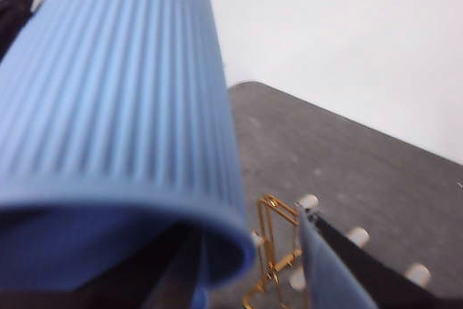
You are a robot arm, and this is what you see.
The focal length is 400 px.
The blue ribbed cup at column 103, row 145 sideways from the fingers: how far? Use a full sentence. For the fingers to line up with the blue ribbed cup at column 103, row 145, the hand should shift 3.3 centimetres left.
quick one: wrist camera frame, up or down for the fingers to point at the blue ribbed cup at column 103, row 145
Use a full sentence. In this camera frame, the fingers aim at the blue ribbed cup at column 103, row 145 once they move up.
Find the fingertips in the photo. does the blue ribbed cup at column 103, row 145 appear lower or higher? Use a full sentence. In the photo, the blue ribbed cup at column 103, row 145 appears higher than the fingertips.
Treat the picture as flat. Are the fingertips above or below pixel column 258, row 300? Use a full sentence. In the picture, the fingertips are above pixel column 258, row 300.
